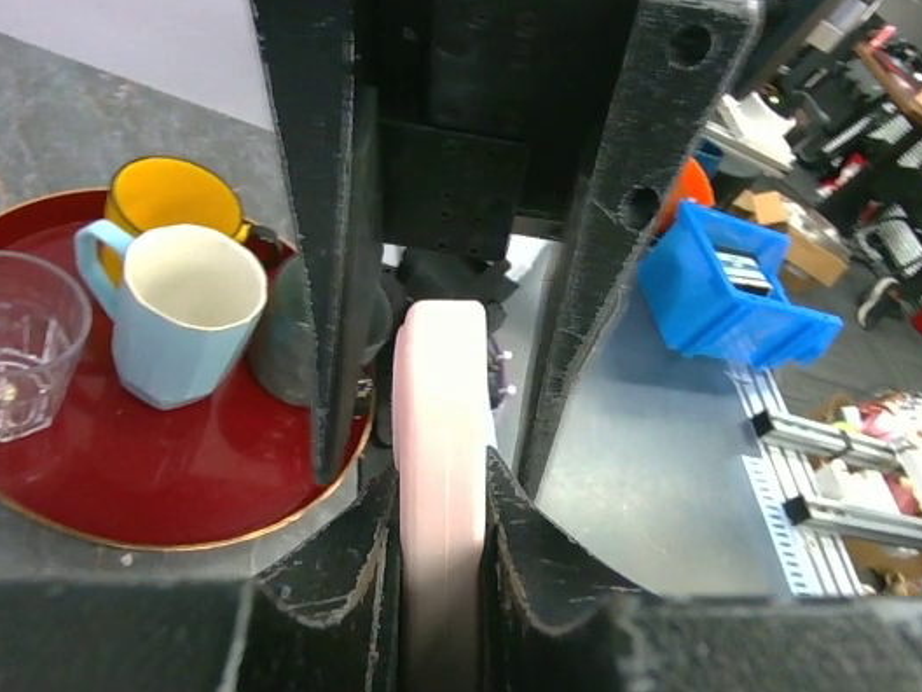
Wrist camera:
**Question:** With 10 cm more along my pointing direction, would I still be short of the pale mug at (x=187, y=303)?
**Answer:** Yes.

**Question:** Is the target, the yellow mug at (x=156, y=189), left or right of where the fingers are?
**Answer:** left

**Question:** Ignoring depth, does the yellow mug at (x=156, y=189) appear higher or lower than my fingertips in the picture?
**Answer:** Higher.

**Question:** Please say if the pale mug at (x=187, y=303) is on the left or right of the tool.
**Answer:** left

